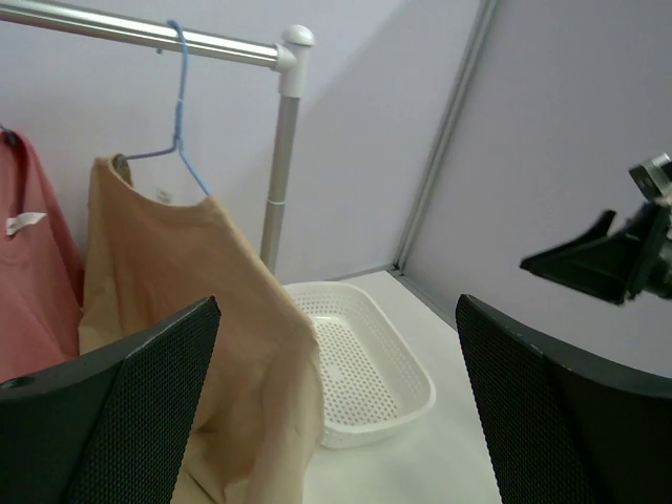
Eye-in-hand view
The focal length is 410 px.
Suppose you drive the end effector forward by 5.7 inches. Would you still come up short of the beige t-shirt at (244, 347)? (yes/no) No
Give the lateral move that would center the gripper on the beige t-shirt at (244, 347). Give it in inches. Something like 3.4 inches to the left.
